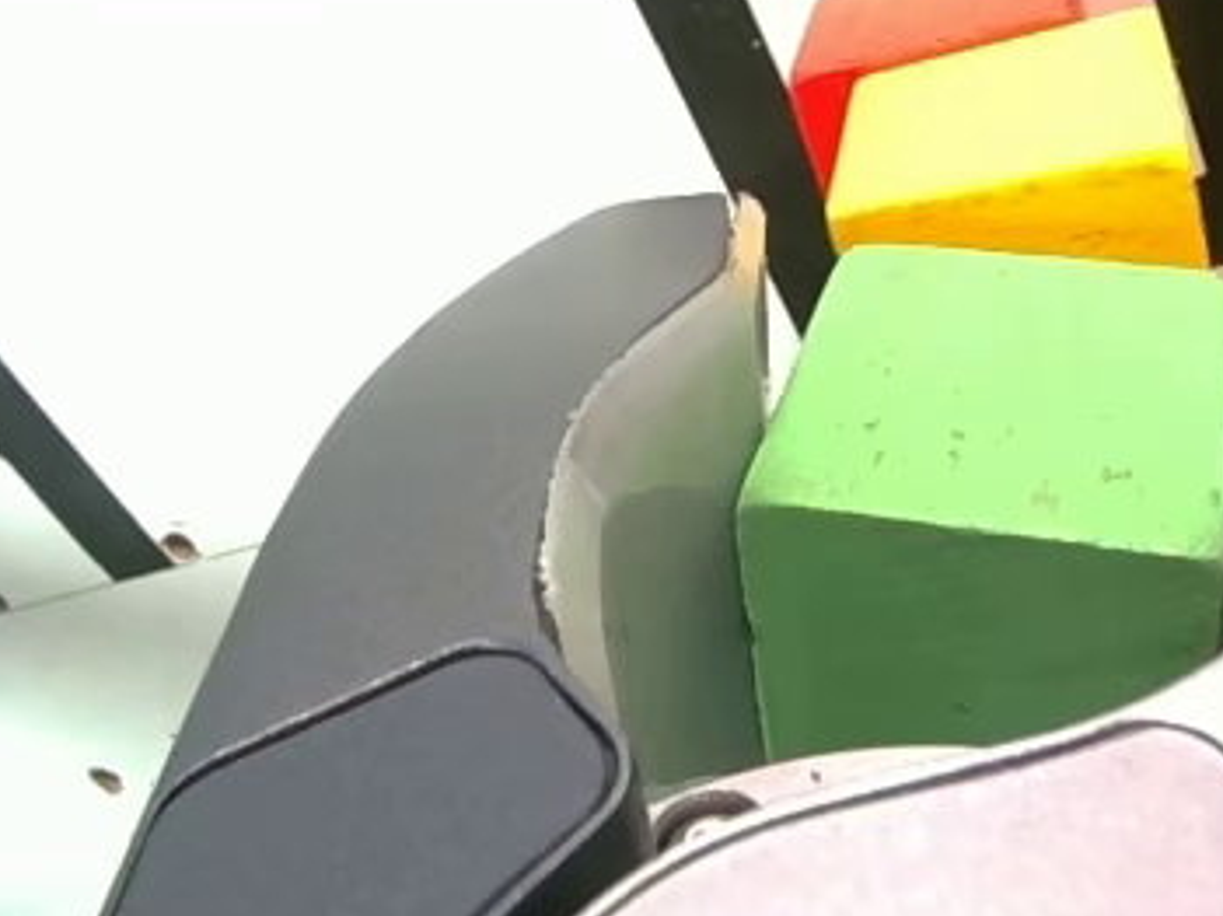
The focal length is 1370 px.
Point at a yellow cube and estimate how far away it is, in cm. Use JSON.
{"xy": [1036, 145], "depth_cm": 15.3}
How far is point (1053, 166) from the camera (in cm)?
14.9
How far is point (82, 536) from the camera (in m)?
0.33
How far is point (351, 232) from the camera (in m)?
0.27
